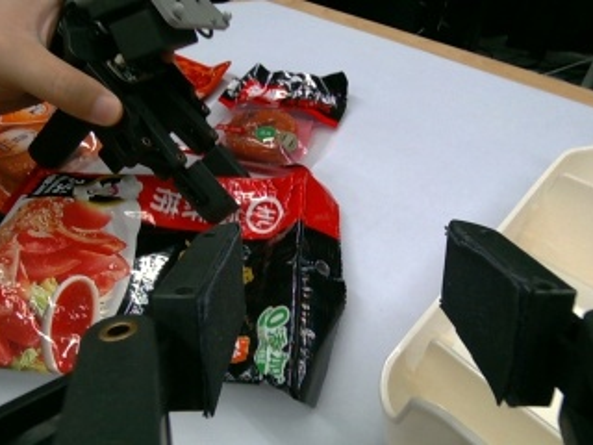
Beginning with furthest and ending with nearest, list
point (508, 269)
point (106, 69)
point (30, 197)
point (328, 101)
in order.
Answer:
point (328, 101) → point (30, 197) → point (106, 69) → point (508, 269)

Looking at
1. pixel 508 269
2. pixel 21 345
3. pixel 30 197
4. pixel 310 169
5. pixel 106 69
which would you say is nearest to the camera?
pixel 508 269

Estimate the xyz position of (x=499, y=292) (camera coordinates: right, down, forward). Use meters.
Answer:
(0.038, 0.013, 0.074)

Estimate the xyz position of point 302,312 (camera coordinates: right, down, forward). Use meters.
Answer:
(0.004, 0.045, 0.202)

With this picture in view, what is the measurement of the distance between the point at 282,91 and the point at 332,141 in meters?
0.08

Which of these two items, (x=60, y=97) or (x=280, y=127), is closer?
(x=60, y=97)

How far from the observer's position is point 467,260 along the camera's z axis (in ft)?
0.28

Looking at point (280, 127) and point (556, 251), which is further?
point (280, 127)

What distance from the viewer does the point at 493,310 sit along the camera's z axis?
0.08m

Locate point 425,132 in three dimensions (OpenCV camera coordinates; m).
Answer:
(0.114, -0.079, 0.351)

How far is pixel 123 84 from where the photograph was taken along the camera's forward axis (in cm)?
22.8

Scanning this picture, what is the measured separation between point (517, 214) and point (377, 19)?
1565 mm

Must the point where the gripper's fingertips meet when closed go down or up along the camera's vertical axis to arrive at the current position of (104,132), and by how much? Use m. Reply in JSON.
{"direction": "up", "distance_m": 0.060}

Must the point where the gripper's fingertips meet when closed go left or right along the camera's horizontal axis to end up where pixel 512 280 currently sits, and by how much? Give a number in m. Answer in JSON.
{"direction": "right", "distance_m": 0.026}

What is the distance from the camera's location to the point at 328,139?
0.35 meters

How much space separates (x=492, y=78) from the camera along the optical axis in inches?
16.17

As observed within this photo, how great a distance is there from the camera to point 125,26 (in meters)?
0.21

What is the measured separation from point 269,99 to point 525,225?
25.2cm

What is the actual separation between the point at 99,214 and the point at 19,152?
131 millimetres

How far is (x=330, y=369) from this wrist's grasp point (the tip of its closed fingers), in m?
0.12

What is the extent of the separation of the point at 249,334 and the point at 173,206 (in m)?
0.10

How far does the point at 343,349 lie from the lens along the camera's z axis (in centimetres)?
21.9

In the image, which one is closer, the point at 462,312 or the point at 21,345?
the point at 462,312

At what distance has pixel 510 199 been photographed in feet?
0.95

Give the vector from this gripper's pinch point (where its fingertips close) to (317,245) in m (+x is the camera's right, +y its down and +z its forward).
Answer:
(0.000, 0.005, 0.124)

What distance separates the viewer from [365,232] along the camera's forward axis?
27.5 centimetres

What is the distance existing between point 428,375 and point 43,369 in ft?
0.58
